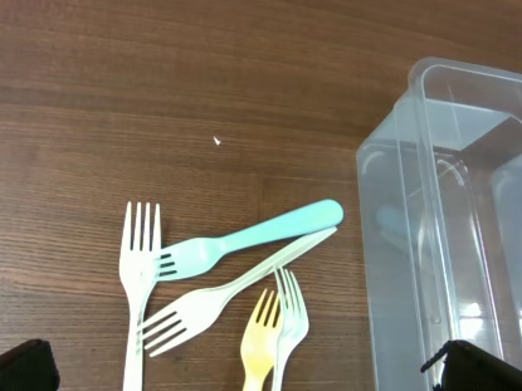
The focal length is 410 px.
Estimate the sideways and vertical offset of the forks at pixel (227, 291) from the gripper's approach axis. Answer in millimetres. 14 left, 98 down
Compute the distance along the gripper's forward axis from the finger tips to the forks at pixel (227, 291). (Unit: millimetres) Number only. 159
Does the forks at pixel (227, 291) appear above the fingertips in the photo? yes
